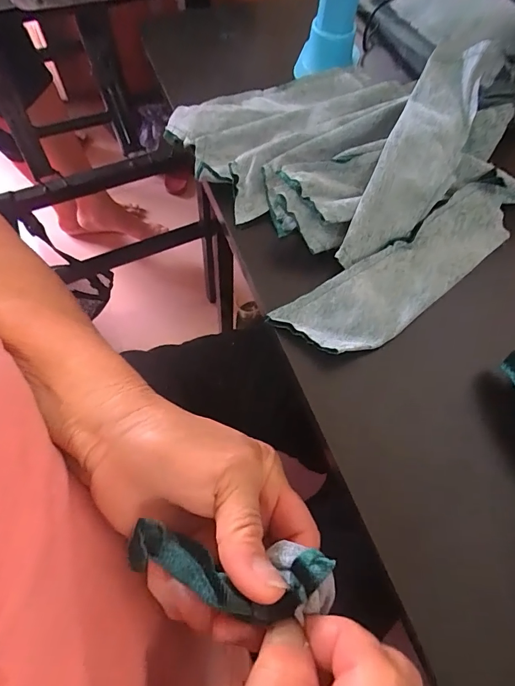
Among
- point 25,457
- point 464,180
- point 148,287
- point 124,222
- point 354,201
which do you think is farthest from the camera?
point 148,287

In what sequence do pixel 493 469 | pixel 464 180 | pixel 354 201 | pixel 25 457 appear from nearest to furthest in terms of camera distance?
pixel 25 457 < pixel 493 469 < pixel 354 201 < pixel 464 180

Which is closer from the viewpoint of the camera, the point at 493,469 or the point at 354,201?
the point at 493,469

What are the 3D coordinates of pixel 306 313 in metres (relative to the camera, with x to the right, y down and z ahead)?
(0.031, -0.019, 0.258)

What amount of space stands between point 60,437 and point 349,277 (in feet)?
0.616

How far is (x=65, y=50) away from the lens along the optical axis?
111.1cm

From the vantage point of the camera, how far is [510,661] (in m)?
0.232

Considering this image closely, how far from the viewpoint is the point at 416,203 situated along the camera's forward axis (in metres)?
0.274

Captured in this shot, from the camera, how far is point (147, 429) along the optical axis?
19.8 cm

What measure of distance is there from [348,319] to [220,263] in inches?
27.99

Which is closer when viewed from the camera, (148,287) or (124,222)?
(124,222)

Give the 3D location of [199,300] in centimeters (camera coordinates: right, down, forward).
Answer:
(-16.3, -11.9, 114.0)

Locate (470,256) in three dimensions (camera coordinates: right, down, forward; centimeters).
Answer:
(14.8, -6.0, 28.4)

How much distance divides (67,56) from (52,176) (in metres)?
0.808

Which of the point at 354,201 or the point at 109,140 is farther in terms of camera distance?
the point at 109,140

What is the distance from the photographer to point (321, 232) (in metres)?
0.267

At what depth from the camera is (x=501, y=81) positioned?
1.014ft

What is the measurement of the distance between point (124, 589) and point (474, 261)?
0.955 ft

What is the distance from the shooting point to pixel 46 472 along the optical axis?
18.6cm

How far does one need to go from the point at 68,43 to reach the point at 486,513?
1.394 m

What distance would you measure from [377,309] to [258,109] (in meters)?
0.198

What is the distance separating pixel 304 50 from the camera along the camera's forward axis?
0.387 metres

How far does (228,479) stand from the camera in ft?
0.624
